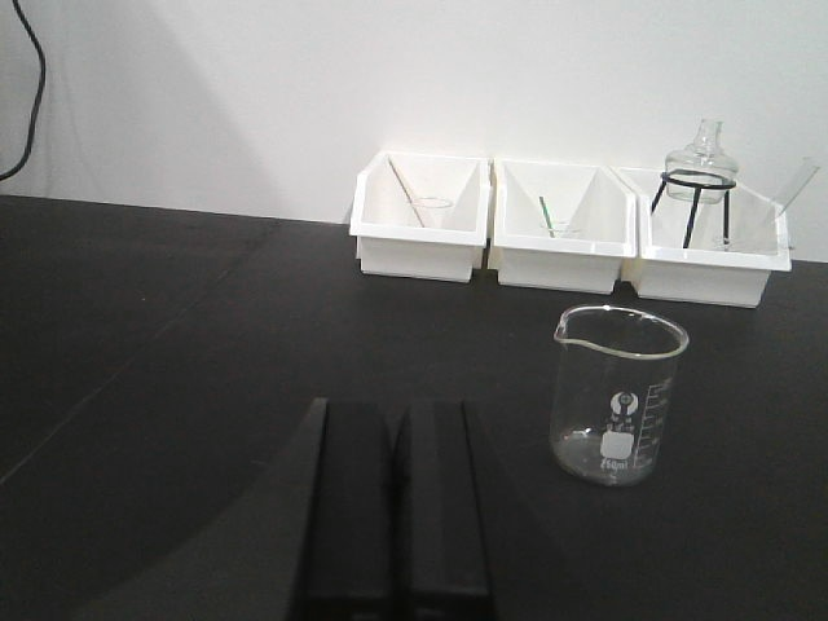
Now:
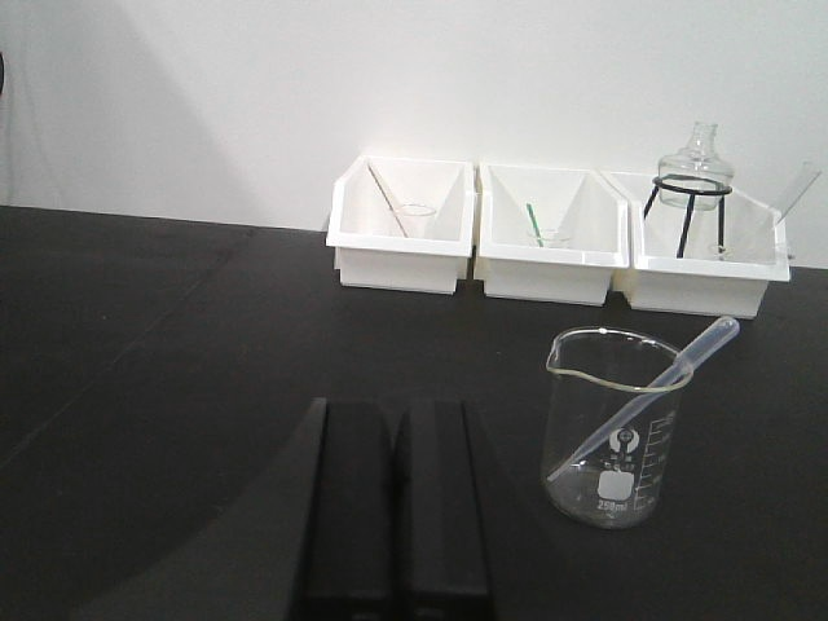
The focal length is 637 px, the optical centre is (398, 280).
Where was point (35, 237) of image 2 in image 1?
[73, 227]
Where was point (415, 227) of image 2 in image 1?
[433, 218]
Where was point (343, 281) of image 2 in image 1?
[364, 270]
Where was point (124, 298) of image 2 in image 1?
[161, 282]
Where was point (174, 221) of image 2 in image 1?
[202, 214]
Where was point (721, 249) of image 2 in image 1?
[726, 240]
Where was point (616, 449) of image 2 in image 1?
[617, 411]
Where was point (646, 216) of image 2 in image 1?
[653, 209]
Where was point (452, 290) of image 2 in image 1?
[467, 279]
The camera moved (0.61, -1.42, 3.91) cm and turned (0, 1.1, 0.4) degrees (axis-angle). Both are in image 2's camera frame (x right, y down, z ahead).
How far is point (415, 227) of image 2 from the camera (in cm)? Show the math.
Same point in image 1: (433, 218)
Lens distortion: small
Corrected for the turn = (433, 218) rotated by (0, -1.1, -0.4) degrees = (420, 218)
Shift in y = 218 - 227 = -9 px, too small to triangulate
Estimated depth ≈ 75.1 cm
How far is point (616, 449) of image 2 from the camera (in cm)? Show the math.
Same point in image 1: (617, 411)
Lens distortion: small
Corrected for the turn = (617, 411) rotated by (0, -1.1, -0.4) degrees = (604, 409)
Shift in y = 409 - 449 = -40 px
Pixels from centre = 409 - 280 = 129 px
Depth = (focal length · move down - pixels from centre · move ahead) / shift = (637 · (-1.42) - 129 · 3.91) / (-40) = (-904.54 - 504.39) / (-40) = -1408.93 / (-40) = 35.2 cm
